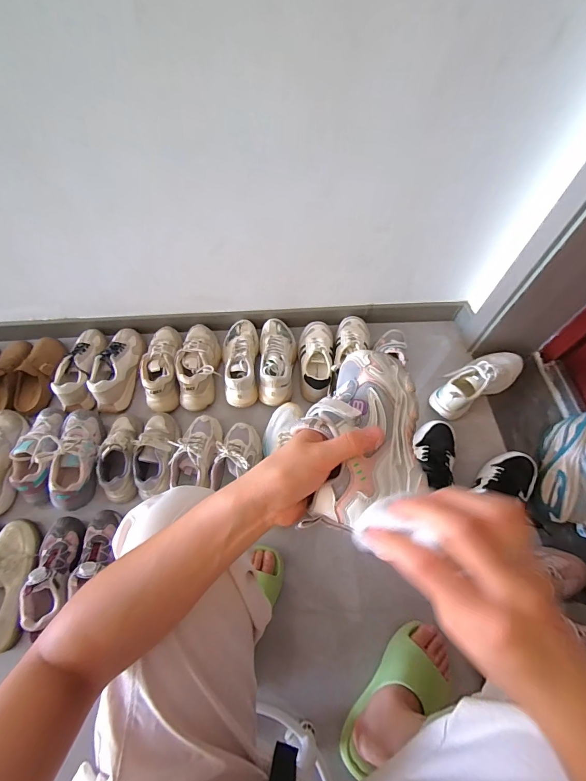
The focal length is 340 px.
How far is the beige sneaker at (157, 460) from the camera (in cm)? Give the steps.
Opposite edges: (163, 413), (144, 499)
Physical size parallel to the image plane: about 20.9 cm
Apparent size = sqrt((163 - 144)^2 + (499 - 413)^2) = 88 px
Distance = focal length * physical size / apparent size = 340 * 20.9 / 88 = 80.7 cm
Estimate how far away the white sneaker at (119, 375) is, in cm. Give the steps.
Opposite edges: (127, 328), (106, 413)
Physical size parallel to the image plane: about 24.2 cm
Apparent size = sqrt((127 - 106)^2 + (413 - 328)^2) = 88 px
Distance = focal length * physical size / apparent size = 340 * 24.2 / 88 = 93.5 cm
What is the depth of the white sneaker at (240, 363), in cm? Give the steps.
Opposite edges: (240, 319), (240, 407)
Physical size parallel to the image plane: about 23.6 cm
Apparent size = 407 - 319 = 88 px
Distance = focal length * physical size / apparent size = 340 * 23.6 / 88 = 91.2 cm
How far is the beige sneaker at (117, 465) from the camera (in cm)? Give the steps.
Opposite edges: (120, 415), (116, 504)
Physical size parallel to the image plane: about 20.9 cm
Apparent size = sqrt((120 - 116)^2 + (504 - 415)^2) = 89 px
Distance = focal length * physical size / apparent size = 340 * 20.9 / 89 = 79.8 cm
